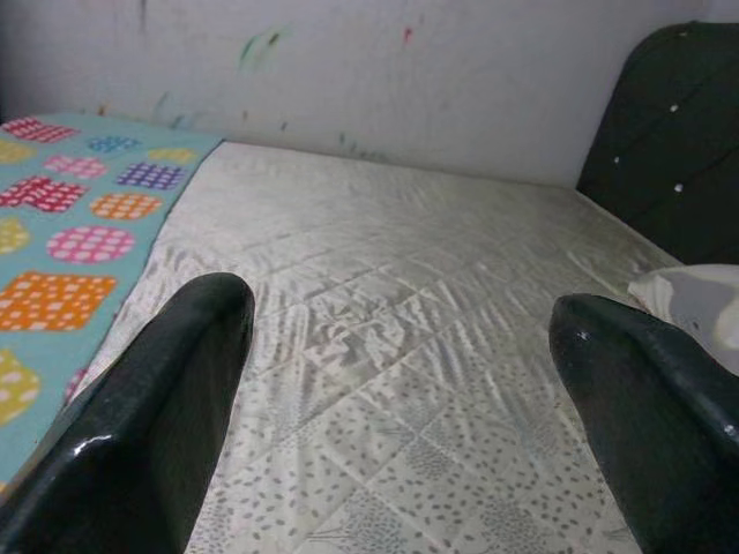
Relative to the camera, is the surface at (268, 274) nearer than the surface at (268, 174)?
yes
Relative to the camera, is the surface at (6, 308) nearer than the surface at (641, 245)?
yes
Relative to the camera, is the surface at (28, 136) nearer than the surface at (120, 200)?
no
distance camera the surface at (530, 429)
0.57 metres
